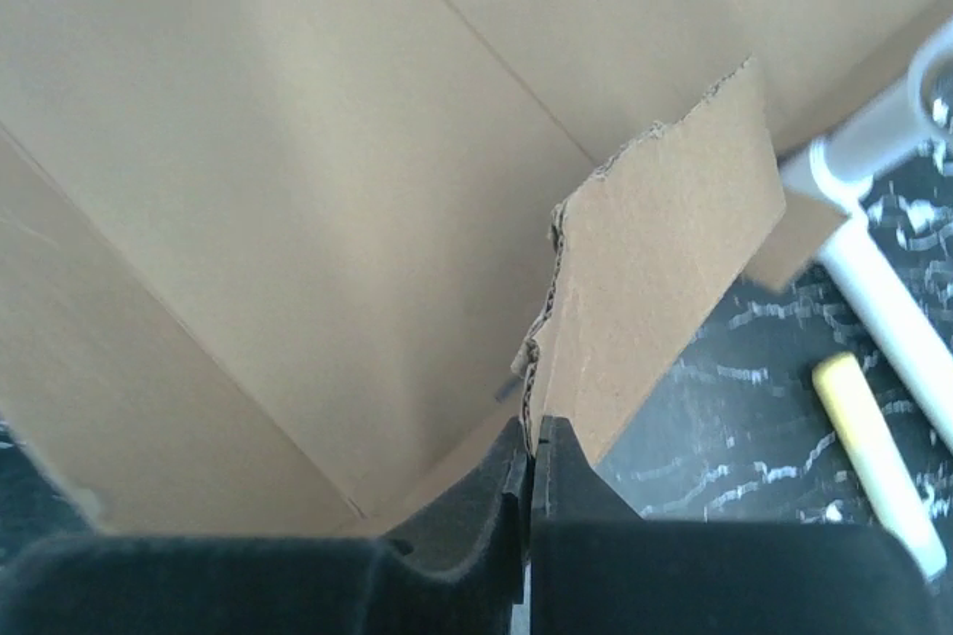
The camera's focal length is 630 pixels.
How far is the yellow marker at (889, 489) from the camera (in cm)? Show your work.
Physical size ≈ 12.1 cm
Endpoints: (829, 358), (930, 577)
Size in pixels = √((930 - 829)² + (577 - 358)²) = 241 px
Depth = focal length × physical size / size in pixels = 630 × 12.1 / 241 = 31.6 cm
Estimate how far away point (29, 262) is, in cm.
23.2
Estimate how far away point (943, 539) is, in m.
0.328
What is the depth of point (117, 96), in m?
0.251
